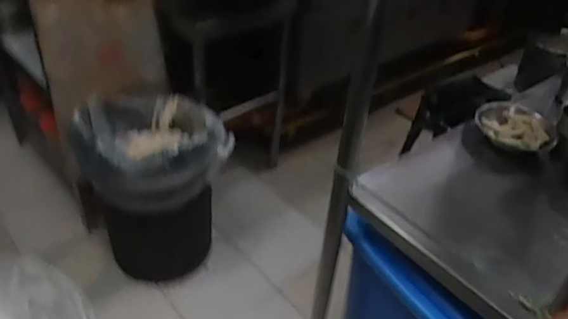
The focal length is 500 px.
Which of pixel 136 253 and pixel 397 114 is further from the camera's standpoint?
pixel 397 114

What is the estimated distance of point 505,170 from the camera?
3.225ft

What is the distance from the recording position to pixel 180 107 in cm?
157.2

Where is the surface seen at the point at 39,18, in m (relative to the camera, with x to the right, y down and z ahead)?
(-0.642, -0.371, 1.322)

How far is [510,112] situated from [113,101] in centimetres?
108.6

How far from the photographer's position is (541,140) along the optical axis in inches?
40.34

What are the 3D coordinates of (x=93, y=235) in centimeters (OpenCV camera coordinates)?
(-66.0, 26.2, 174.3)

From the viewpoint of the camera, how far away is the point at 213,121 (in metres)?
1.427

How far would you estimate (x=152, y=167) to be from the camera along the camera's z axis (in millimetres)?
1317

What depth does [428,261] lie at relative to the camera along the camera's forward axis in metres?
0.834

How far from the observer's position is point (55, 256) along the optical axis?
172.4cm

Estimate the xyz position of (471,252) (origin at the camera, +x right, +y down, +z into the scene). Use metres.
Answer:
(0.309, 0.153, 0.826)

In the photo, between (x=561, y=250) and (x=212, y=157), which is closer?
(x=561, y=250)

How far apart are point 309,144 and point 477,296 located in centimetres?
137.0

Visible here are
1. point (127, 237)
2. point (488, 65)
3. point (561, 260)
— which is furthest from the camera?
point (488, 65)

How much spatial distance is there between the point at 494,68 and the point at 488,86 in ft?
0.314

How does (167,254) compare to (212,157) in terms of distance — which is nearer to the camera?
(212,157)

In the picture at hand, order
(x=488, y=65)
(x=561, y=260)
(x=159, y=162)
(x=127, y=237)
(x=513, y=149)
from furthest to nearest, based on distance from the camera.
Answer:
(x=488, y=65) > (x=127, y=237) > (x=159, y=162) > (x=513, y=149) > (x=561, y=260)

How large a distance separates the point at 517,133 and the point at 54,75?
1.209 meters

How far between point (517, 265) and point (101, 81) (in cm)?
118.4

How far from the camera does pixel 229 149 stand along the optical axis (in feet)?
4.870

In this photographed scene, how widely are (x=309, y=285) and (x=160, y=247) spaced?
483 millimetres

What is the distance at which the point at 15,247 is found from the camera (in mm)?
1730
